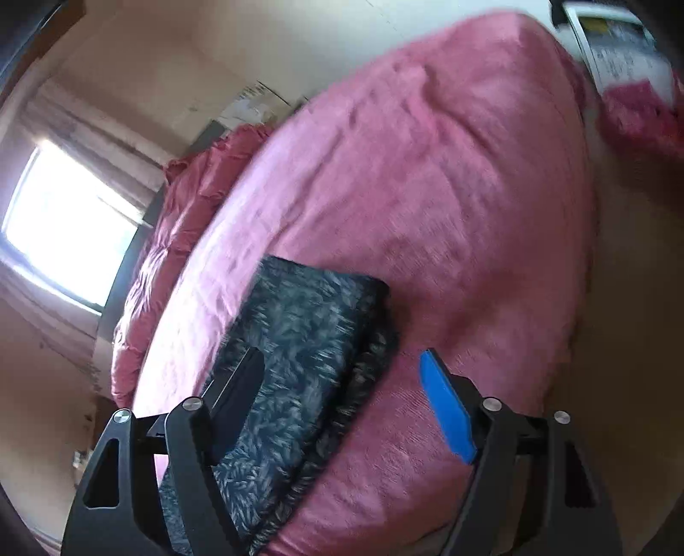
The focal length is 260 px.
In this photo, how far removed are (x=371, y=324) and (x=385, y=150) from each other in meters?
0.197

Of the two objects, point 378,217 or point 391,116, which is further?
point 391,116

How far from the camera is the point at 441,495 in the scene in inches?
3.29

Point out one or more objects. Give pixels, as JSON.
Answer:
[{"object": "floor", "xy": [632, 342]}, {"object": "pants", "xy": [308, 324]}]

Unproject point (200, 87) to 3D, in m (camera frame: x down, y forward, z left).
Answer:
(-1.748, 1.550, 1.220)

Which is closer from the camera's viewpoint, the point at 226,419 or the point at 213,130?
the point at 226,419

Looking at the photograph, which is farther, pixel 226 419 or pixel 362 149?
pixel 362 149

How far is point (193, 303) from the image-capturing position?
52.5 cm

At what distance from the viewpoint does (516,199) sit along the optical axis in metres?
0.126

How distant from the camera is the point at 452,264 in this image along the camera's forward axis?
0.462 feet

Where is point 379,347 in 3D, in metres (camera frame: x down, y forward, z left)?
(0.034, 0.148, -0.022)

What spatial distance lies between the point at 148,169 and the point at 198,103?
0.728m

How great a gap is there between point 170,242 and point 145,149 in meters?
1.128

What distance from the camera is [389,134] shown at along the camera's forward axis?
0.877 feet

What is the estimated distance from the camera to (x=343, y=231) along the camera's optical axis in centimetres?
23.1

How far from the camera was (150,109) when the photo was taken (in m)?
1.372

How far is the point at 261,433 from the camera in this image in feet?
0.540

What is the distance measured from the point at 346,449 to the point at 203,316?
0.382 m
